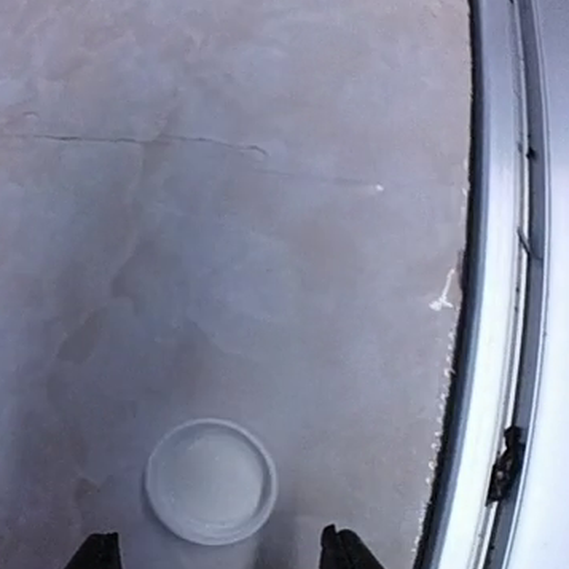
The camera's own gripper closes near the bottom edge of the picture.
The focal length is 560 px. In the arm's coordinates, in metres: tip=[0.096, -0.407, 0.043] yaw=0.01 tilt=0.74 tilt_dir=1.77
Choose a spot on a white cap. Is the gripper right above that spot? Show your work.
White cap: pixel (209, 475)
Going straight down, the gripper lands at: (246, 525)
Gap right in the image ≈ -0.009 m
Gap up in the image ≈ 0.013 m
Image right, in the arm's axes = (cos(yaw), sin(yaw)) = (cos(0.01), sin(0.01)) = (1.000, 0.010)
Image up, in the arm's axes = (-sin(yaw), cos(yaw)) = (-0.010, 1.000)
Move = gap right * image right + gap up * image up = -0.009 * (1.000, 0.010) + 0.013 * (-0.010, 1.000) = (-0.009, 0.013) m
New position = tip + move = (0.096, -0.407) + (-0.009, 0.013) = (0.087, -0.394) m
Length of the move = sqrt((-0.009)^2 + 0.013^2) = 0.016 m
Lined up (within 0.02 m)? 0.016 < 0.02, so yes
